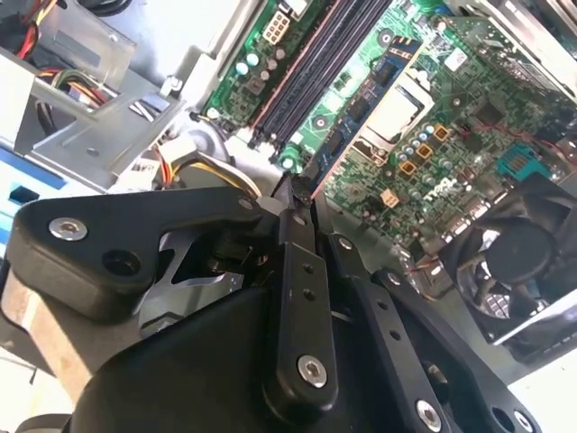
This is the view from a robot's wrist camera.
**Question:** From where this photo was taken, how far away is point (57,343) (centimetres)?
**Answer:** 6.4cm.

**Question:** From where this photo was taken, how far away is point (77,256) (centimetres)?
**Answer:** 6.5cm.

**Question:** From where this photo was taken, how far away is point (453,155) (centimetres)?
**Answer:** 30.0cm.

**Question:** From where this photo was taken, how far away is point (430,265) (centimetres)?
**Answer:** 31.9cm.

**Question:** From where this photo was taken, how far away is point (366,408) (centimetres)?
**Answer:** 6.8cm.

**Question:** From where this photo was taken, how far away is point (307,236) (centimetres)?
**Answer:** 11.6cm.

